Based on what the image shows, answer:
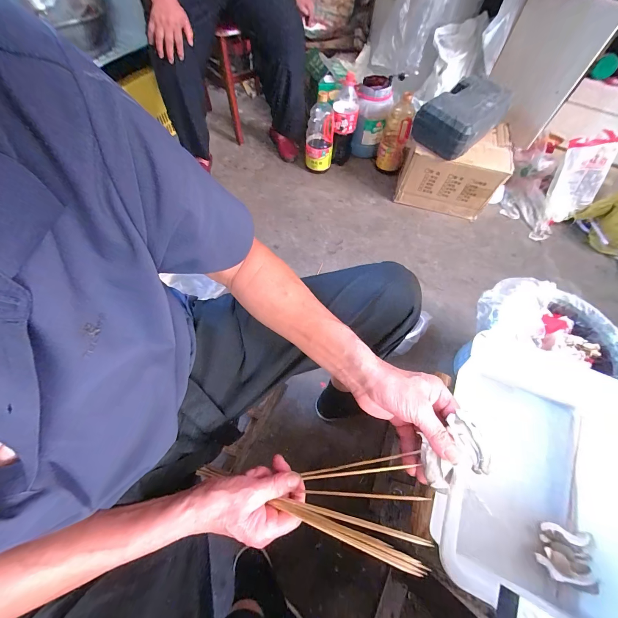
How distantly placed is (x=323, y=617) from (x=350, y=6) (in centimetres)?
191.4

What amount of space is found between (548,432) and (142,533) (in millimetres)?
622

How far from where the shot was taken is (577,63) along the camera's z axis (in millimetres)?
860

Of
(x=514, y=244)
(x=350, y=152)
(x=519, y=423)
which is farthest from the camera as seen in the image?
(x=350, y=152)

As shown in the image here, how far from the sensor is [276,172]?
3.766ft

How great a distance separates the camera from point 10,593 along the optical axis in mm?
233

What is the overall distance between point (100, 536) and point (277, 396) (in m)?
0.496

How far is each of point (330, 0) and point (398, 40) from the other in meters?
0.320

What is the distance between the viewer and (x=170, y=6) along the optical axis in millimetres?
725

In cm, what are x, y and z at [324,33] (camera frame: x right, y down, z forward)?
(6.4, -117.6, 115.2)

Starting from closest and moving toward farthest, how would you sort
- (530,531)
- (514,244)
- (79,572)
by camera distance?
1. (79,572)
2. (530,531)
3. (514,244)

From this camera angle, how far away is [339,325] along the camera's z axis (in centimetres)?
32.4

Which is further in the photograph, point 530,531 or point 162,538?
point 530,531

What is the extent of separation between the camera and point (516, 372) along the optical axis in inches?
21.87

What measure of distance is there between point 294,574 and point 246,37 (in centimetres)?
171.0

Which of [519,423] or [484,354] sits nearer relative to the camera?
[519,423]

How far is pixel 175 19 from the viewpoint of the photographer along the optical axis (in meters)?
0.735

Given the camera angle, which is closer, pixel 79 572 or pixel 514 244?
pixel 79 572

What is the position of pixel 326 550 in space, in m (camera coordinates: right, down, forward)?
(0.040, 0.537, 0.600)

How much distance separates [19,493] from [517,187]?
1.533 meters

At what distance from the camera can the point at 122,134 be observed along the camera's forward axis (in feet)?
0.550

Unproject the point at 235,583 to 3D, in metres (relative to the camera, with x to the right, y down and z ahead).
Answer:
(-0.146, 0.546, 0.539)

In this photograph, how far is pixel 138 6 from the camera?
90.0cm
